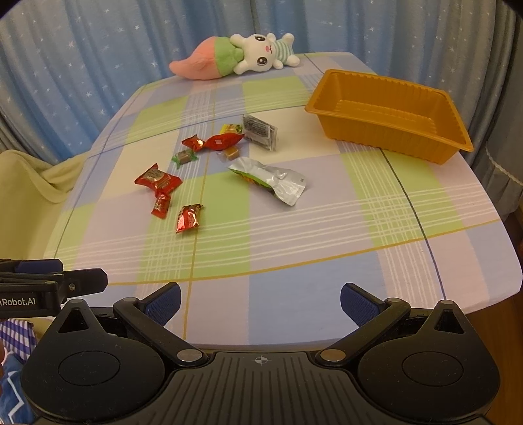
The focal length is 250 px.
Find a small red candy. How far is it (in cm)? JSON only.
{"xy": [160, 205], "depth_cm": 34.1}
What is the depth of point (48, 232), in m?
0.902
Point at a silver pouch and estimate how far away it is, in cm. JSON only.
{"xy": [273, 178], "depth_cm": 32.1}
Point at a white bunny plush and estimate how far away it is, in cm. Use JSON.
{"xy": [261, 53], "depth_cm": 55.8}
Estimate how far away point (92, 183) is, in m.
0.439
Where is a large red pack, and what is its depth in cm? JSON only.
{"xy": [158, 178], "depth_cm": 35.6}
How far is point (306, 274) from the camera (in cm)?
26.4
